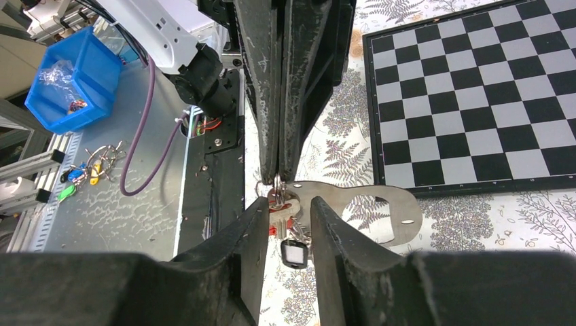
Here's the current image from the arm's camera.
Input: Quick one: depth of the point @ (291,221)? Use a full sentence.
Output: The range from the camera to the point @ (291,221) is 16.5 cm.
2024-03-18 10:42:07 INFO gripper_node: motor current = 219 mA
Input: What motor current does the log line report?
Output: The log line reports a motor current of 219 mA.
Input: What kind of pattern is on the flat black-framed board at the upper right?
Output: A checkerboard of black and light grey squares
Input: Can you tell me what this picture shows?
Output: Black gripper fingers reach toward a small object on a leaf-patterned surface, with a checkered board to the right and a robot arm and blue bin to the left.
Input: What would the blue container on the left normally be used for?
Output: Holding or storing small items
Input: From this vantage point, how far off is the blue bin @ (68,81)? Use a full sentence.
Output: The picture puts the blue bin @ (68,81) at a depth of 68.5 cm.
